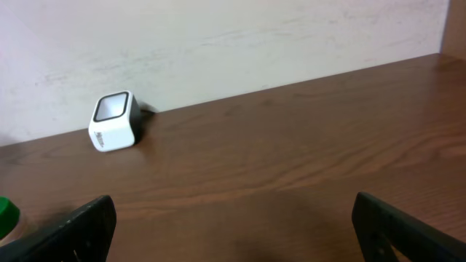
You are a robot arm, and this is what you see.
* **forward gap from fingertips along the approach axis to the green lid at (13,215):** 0.137 m.
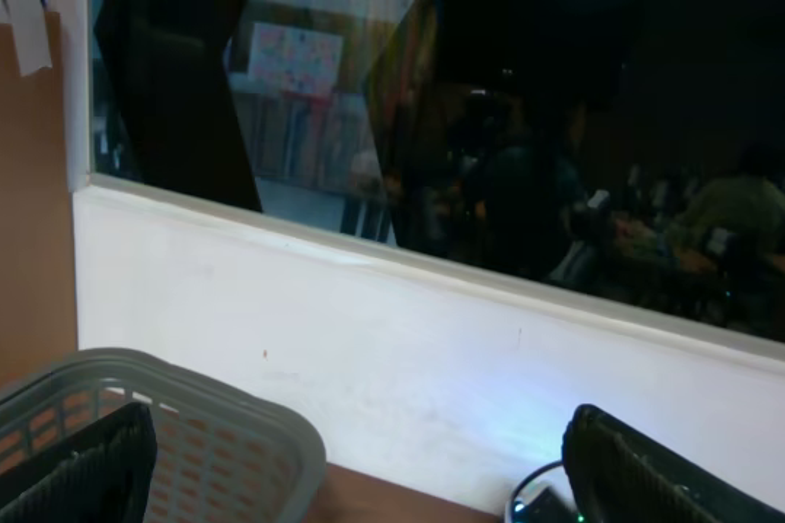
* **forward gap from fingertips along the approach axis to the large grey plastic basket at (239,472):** 0.269 m.
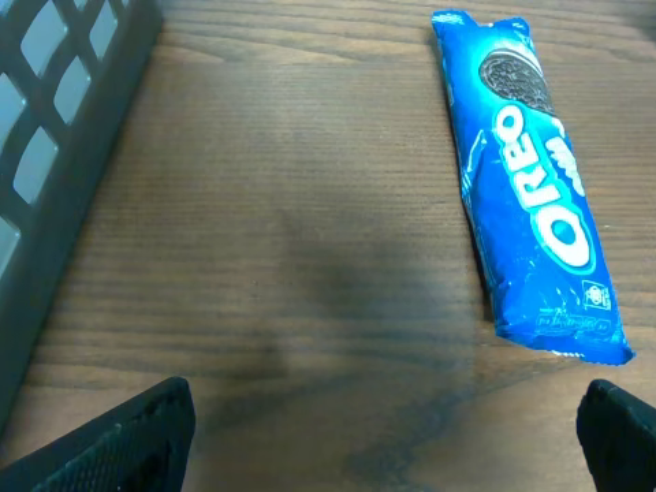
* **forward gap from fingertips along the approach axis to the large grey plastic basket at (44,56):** 0.088 m.
